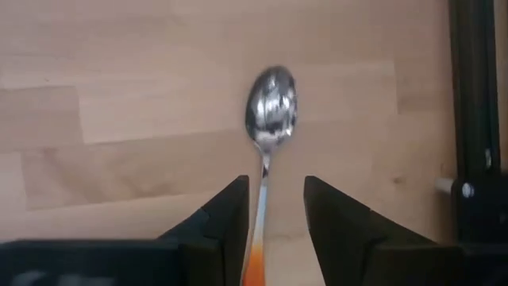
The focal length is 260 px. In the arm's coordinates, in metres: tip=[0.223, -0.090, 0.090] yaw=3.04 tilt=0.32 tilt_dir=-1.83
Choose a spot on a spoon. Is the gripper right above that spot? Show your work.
Spoon: at (271, 112)
Spot straight below the gripper: (259, 158)
Offset right in the image ≈ 0.006 m
Offset up in the image ≈ 0.038 m
Image right, in the arm's axes = (cos(yaw), sin(yaw)) = (cos(3.04), sin(3.04)) = (-0.995, 0.101)
Image up, in the arm's axes = (-sin(yaw), cos(yaw)) = (-0.101, -0.995)
Move = offset right × image right + offset up × image up = 0.006 × (-0.995, 0.101) + 0.038 × (-0.101, -0.995) = (-0.010, -0.037) m
New position = tip + move = (0.223, -0.090) + (-0.010, -0.037) = (0.213, -0.127) m
Distance to move = √((-0.010)² + (-0.037)²) = 0.038 m
Lined up (within 0.02 m)? 0.038 ≥ 0.02, so no
